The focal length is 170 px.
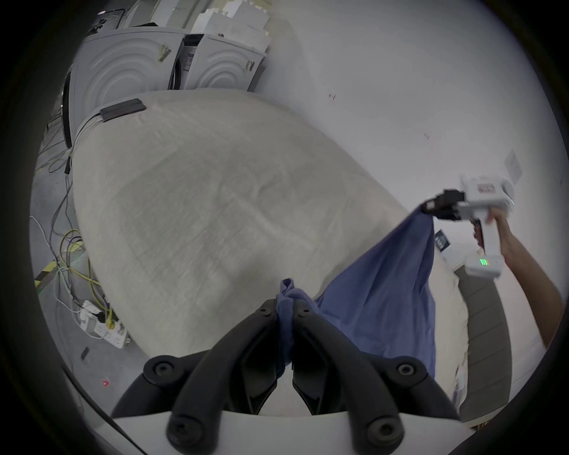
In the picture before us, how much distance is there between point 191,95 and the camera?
0.50m

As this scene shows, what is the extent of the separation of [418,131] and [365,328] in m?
1.14

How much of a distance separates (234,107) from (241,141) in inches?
13.22

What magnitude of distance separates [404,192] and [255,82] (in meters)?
1.43

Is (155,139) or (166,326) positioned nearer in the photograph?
(166,326)

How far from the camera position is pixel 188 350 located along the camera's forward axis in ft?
0.41

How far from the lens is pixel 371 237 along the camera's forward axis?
41.9cm

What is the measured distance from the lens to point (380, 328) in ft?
0.76

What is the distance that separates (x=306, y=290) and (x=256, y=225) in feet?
0.42

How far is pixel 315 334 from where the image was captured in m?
0.07

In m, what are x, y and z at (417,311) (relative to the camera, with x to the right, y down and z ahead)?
(0.298, 0.188, 0.270)

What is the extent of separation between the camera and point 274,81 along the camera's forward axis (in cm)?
97.7

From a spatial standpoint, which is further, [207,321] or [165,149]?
[165,149]

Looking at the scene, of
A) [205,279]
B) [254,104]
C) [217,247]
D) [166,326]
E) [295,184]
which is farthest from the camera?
[254,104]

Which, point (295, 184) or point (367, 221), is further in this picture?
point (367, 221)

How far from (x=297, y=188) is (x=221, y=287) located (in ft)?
0.90

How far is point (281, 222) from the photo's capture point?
0.29m

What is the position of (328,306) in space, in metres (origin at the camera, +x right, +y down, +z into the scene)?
(0.064, 0.115, 0.225)

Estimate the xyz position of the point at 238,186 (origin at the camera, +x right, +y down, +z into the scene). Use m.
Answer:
(-0.086, -0.077, 0.297)

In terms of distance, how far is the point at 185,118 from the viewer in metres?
0.37

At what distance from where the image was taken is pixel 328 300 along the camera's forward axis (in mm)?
230

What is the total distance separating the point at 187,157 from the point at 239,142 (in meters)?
0.16

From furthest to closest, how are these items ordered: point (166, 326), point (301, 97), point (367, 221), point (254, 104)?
point (301, 97) > point (254, 104) > point (367, 221) > point (166, 326)
